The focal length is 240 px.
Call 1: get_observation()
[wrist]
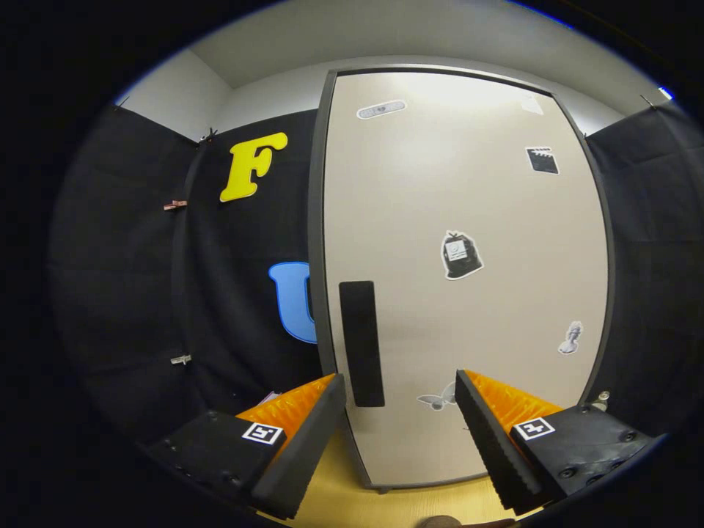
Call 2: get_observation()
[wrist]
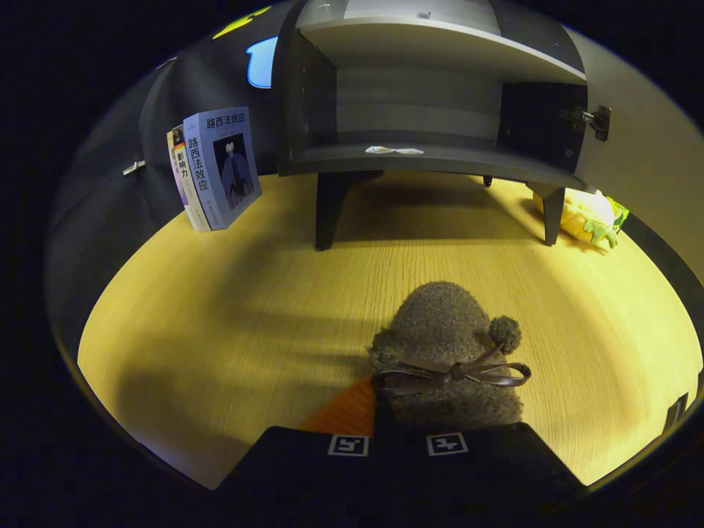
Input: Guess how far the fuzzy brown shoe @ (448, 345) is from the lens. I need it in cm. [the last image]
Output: Close to 12.0 centimeters.
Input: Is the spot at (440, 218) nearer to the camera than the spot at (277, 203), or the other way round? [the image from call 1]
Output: The spot at (440, 218) is closer to the camera.
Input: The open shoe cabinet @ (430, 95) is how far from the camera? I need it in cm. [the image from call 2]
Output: It's 35.2 centimeters away.
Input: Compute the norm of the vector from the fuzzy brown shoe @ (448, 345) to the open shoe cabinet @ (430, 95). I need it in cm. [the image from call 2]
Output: Close to 51.2 centimeters.
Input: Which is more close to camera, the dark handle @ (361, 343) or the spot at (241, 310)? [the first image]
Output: The dark handle @ (361, 343).
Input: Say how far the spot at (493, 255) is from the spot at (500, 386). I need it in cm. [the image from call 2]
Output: Close to 21.8 centimeters.
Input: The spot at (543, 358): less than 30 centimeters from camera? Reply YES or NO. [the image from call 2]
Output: YES
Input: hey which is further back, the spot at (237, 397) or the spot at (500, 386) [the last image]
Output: That would be the spot at (237, 397).
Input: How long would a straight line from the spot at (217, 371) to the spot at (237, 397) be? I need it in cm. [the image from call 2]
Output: Straight line: 3.7 centimeters.
